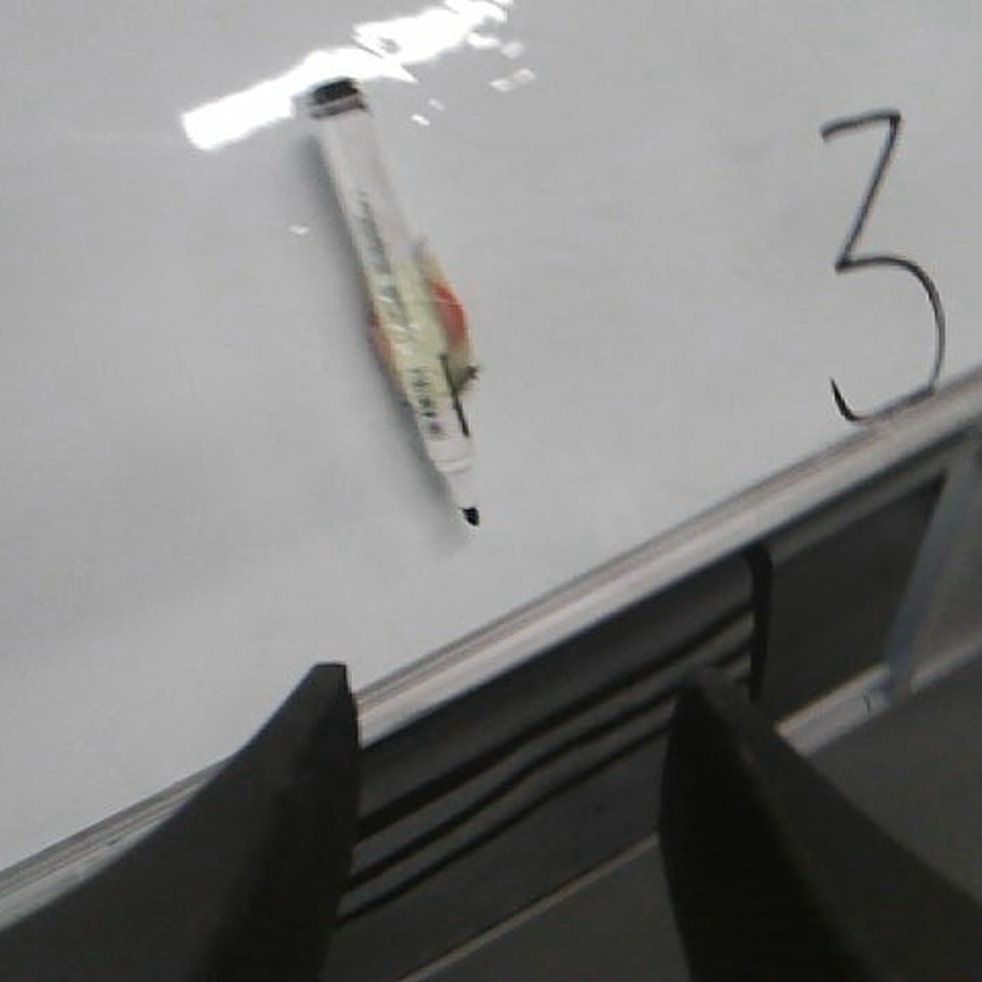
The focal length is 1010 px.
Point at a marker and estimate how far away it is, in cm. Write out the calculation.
Position in the image: (424, 356)
Edges: (347, 81), (475, 525)
Apparent span = sqrt((475 - 347)^2 + (525 - 81)^2) = 462 px
Actual span ≈ 14.5 cm
Distance from the camera = focal length * actual span / apparent span = 1010 * 14.5 / 462 = 31.7 cm
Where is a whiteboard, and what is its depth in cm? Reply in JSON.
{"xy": [148, 492], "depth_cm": 30.5}
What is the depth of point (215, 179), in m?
0.288
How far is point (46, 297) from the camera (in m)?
0.283
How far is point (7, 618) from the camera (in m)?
0.302
